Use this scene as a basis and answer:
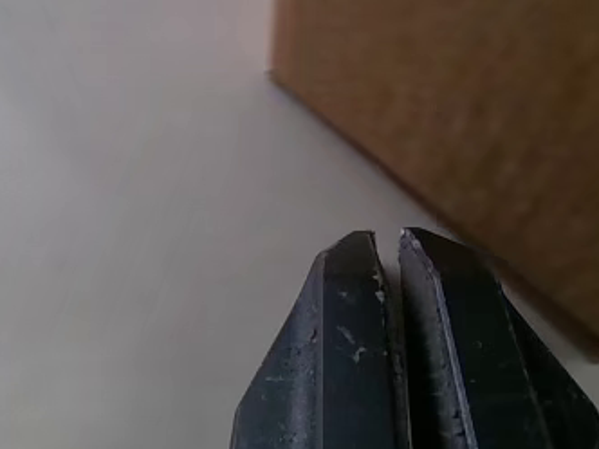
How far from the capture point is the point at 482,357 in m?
0.066

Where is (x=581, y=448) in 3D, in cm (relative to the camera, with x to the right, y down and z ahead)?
(2.4, 1.9, 6.1)

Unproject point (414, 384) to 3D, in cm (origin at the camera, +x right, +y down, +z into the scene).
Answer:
(1.2, 1.6, 7.4)

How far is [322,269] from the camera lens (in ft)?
0.271

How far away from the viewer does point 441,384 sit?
6.7 cm

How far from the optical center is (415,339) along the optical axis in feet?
0.247

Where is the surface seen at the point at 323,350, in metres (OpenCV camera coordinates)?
(0.002, 0.012, 0.068)

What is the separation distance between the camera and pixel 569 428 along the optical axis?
63mm

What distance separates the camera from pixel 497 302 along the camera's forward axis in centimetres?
7.3

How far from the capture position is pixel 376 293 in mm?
77

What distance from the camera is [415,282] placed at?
0.267 feet

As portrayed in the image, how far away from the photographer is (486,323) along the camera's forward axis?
0.230ft
